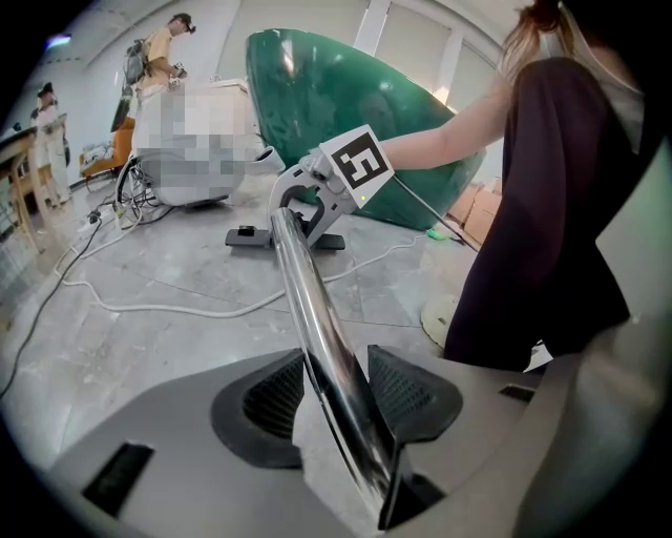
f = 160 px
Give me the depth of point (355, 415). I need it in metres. 0.077 m
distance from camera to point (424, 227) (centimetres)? 76.9 cm
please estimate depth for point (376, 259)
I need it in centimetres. 43.0 cm
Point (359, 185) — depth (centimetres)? 18.4 cm
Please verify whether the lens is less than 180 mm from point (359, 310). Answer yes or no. no
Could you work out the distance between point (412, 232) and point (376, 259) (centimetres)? 42.2 cm
